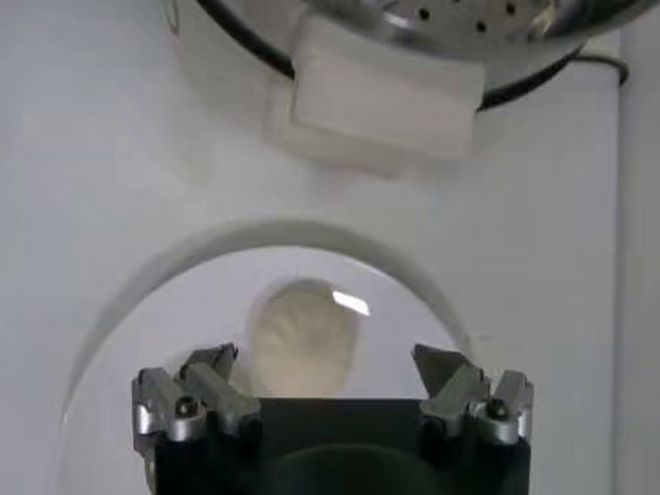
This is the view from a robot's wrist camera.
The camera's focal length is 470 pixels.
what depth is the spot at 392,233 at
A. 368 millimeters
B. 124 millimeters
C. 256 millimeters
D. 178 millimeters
A. 368 millimeters
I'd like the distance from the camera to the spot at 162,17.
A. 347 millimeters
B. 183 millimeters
A. 347 millimeters
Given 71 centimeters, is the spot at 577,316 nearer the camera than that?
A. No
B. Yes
B. Yes
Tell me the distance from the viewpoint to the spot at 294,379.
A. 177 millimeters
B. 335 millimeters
B. 335 millimeters
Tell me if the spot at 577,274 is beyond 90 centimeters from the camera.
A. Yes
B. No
B. No
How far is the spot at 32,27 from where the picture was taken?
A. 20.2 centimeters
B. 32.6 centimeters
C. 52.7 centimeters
B. 32.6 centimeters
